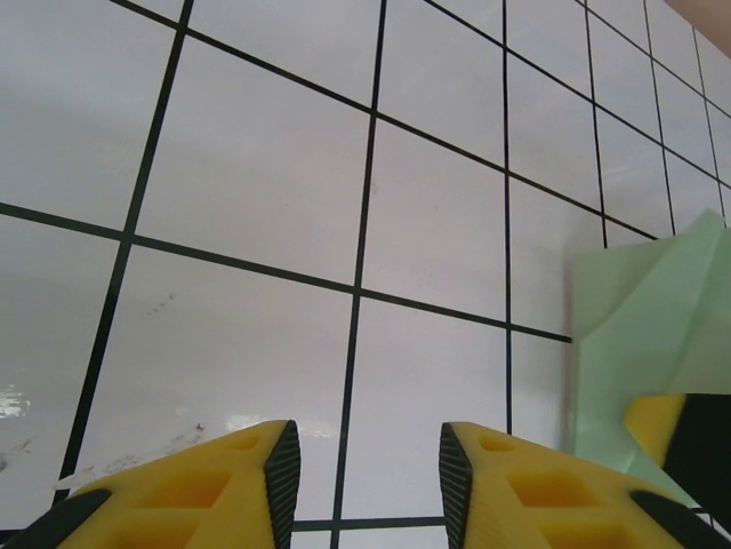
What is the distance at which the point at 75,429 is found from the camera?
0.149 m

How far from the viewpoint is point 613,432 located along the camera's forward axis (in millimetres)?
271

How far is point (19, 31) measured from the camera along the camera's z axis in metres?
0.167

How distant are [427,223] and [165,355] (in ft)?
0.480

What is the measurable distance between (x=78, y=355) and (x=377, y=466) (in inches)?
5.02

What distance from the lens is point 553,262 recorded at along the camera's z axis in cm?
29.3

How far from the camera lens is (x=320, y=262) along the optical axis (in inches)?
8.19

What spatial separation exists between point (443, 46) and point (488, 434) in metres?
0.269

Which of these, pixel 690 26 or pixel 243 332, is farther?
pixel 690 26

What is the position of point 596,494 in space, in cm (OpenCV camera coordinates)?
(3.3, 3.0, 6.3)

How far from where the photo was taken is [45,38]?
17.0 centimetres

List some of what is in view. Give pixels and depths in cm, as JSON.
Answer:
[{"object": "green plane", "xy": [645, 326], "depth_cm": 28.1}]

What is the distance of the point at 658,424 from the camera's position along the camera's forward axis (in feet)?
0.688

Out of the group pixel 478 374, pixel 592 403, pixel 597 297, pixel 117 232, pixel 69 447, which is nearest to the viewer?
pixel 69 447

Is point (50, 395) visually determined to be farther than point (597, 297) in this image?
No

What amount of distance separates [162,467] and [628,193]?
1.283 ft

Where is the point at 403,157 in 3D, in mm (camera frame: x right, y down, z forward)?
(22, -66, 248)

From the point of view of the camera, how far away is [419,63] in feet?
0.887
